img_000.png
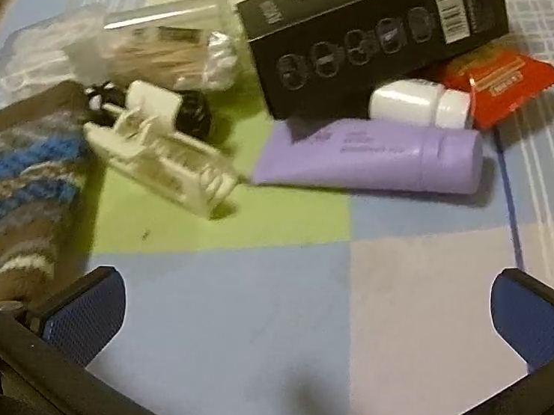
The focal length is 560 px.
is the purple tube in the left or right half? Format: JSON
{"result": "right"}
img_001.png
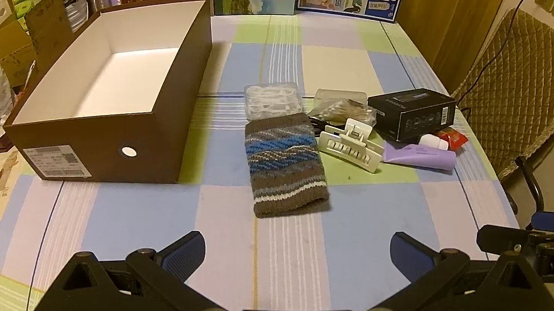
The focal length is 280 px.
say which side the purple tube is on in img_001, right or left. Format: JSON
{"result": "right"}
